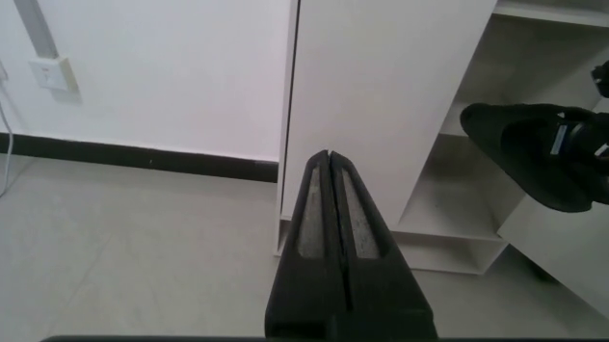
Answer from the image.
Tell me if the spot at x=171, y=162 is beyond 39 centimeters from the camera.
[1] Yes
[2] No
[1] Yes
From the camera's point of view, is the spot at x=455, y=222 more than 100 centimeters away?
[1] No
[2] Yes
[1] No
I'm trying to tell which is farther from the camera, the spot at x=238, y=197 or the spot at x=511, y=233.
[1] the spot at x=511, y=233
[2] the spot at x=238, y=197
[2] the spot at x=238, y=197
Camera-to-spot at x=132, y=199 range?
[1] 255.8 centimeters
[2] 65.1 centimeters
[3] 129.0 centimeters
[2] 65.1 centimeters
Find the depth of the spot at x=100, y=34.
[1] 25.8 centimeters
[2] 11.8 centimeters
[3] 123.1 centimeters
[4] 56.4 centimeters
[4] 56.4 centimeters
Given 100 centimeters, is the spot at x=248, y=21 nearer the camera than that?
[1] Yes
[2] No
[1] Yes
